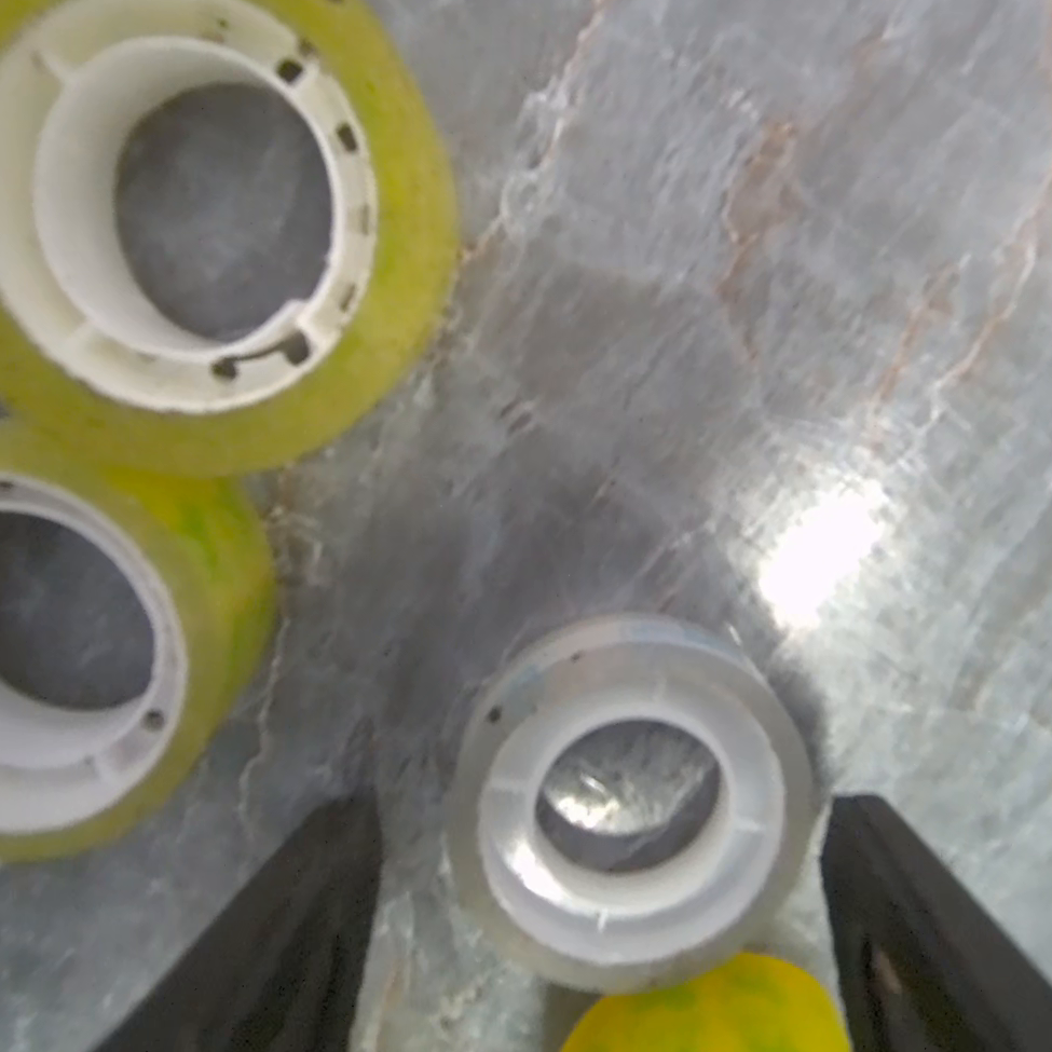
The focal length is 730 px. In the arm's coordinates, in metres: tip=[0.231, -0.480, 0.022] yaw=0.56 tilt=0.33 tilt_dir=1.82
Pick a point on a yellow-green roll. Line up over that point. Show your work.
Yellow-green roll: at (702, 1019)
Spot straight below the gripper: (585, 812)
Error right in the picture ≈ 0.015 m
Error up in the picture ≈ -0.023 m
Picture right, in the arm's axes = (cos(yaw), sin(yaw)) = (cos(0.56), sin(0.56)) = (0.847, 0.531)
Picture up, in the arm's axes = (-sin(yaw), cos(yaw)) = (-0.531, 0.847)
Move = error right * picture right + error up * picture up = 0.015 * (0.847, 0.531) + (-0.023) * (-0.531, 0.847) = (0.025, -0.012) m
Goal = tip + move = (0.231, -0.480) + (0.025, -0.012) = (0.256, -0.492) m
Length of the move = sqrt(0.025^2 + (-0.012)^2) = 0.028 m
Already lined up (within 0.02 m)? 0.028 >= 0.02, so no
